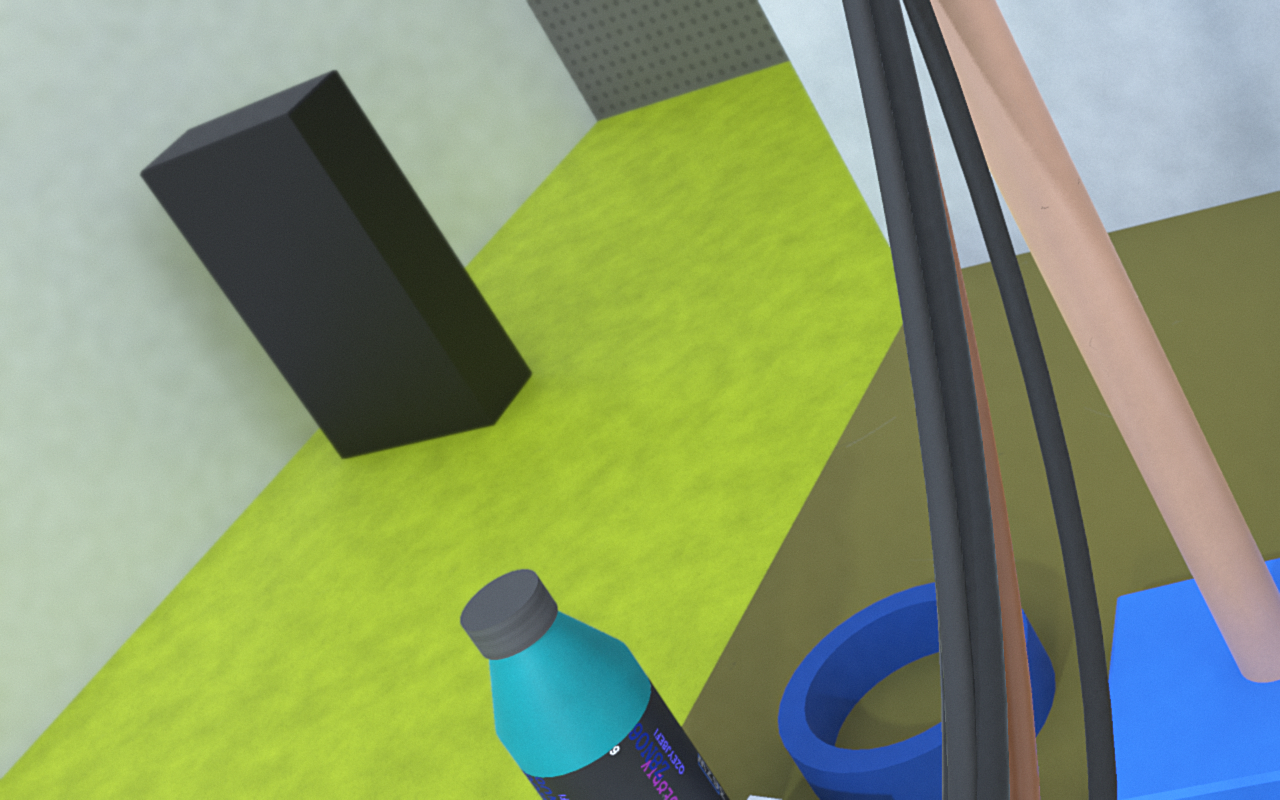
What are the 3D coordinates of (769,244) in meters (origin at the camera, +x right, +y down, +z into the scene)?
(0.211, -0.254, 3.138)

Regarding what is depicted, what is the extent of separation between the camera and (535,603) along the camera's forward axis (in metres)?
0.624

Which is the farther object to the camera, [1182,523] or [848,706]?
[848,706]

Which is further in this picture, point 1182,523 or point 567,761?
point 567,761

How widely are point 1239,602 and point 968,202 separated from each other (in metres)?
0.405

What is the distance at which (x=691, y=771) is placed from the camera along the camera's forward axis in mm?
654

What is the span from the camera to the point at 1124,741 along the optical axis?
2.005 ft

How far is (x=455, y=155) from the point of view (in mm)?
3878

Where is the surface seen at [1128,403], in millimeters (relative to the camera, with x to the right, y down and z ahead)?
(141, 1, 556)

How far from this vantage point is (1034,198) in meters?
0.527

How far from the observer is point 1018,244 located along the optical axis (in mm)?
961

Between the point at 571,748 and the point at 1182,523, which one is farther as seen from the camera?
the point at 571,748

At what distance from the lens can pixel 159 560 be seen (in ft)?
10.569

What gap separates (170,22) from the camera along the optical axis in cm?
339.1

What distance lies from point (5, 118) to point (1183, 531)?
284.8 centimetres

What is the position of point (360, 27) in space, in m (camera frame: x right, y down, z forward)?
(-0.542, -0.722, 3.731)

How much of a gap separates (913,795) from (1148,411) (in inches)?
6.70

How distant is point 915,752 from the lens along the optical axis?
0.645m

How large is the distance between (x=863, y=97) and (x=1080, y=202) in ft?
0.376

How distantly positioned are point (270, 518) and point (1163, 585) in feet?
8.892

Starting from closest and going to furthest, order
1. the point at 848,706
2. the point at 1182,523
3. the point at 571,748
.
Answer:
the point at 1182,523, the point at 571,748, the point at 848,706

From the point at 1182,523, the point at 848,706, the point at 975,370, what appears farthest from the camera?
the point at 848,706

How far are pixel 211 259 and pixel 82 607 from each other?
1.964 ft
